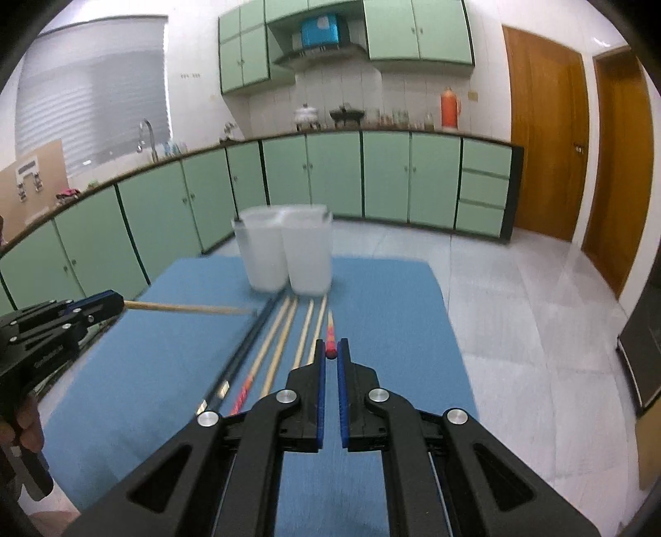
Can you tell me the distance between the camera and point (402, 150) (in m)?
1.562

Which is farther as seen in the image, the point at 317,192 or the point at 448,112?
the point at 317,192

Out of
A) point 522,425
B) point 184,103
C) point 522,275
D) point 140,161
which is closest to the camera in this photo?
point 522,425

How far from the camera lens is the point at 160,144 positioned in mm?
1515

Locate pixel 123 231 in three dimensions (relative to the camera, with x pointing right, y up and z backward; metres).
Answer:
(-1.169, 0.281, -1.060)

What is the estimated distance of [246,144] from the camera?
1.822 meters

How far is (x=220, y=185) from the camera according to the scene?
1.676 m

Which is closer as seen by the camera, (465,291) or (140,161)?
(465,291)

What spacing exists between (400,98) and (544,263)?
1.795m

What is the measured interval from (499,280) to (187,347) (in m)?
1.495

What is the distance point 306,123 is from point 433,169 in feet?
3.810

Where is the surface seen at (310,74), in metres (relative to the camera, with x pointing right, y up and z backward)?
(-0.194, 2.040, -1.894)

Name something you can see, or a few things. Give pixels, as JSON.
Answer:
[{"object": "red-patterned chopstick", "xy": [330, 337]}]

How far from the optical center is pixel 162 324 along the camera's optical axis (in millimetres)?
348

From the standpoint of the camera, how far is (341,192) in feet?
6.387

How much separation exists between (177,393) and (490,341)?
1063mm

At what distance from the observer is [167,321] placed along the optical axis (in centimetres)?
35.6

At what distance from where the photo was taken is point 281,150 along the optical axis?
1933mm
